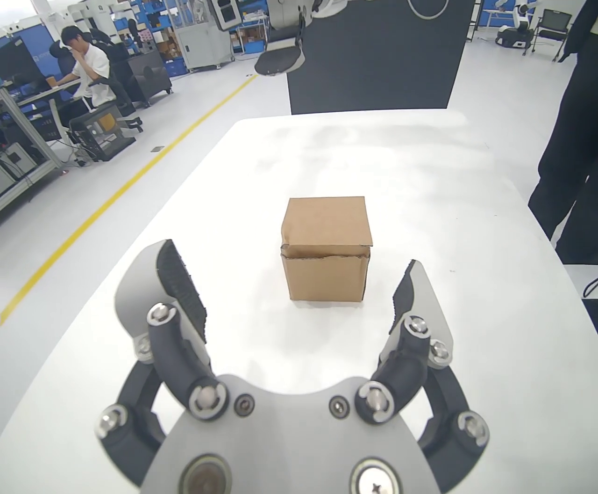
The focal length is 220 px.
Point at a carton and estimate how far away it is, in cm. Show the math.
Location: (326, 275)
Endpoints: (326, 197), (326, 301)
Size in the image = 301 − 197 = 104 px
Real size ≈ 11.1 cm
Depth = focal length × real size / size in the image = 220 × 11.1 / 104 = 23.5 cm
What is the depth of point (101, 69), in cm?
220.1
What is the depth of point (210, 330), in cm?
24.9
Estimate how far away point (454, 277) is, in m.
0.247
